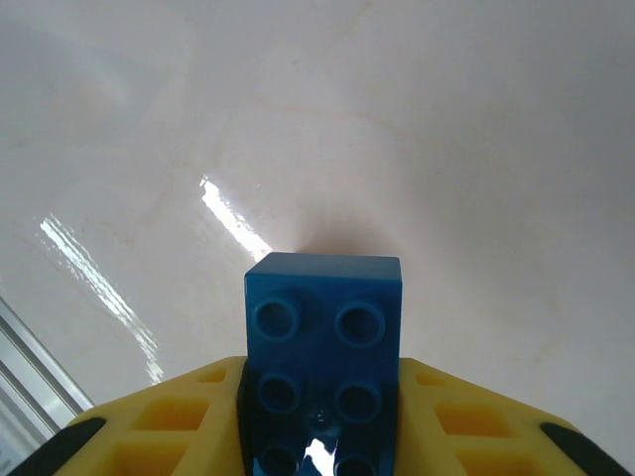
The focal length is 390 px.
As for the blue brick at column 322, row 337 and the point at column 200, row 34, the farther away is the point at column 200, row 34.
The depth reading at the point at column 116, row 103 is twenty centimetres.
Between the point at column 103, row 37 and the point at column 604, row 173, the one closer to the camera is the point at column 604, row 173.
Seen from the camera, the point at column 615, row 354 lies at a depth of sixteen centimetres.
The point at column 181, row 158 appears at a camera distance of twenty centimetres.
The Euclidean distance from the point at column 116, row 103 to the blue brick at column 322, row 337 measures nineteen centimetres.
